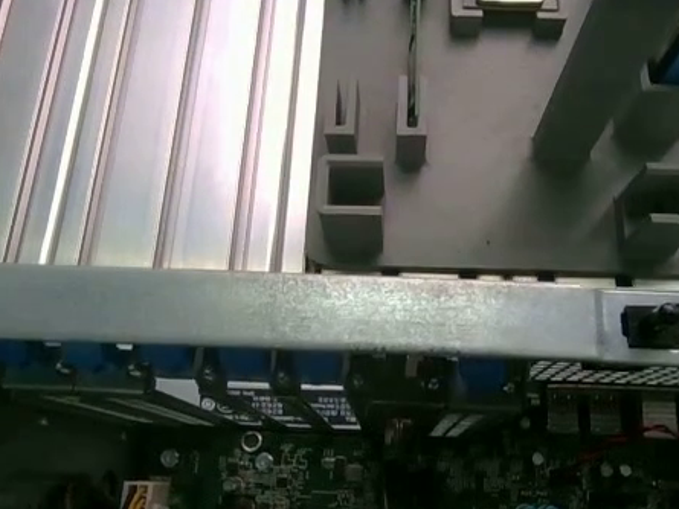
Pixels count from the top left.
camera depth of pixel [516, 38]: 0.348 m
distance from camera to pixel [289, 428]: 0.255 m
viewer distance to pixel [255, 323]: 0.125 m
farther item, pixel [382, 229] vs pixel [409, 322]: pixel [382, 229]
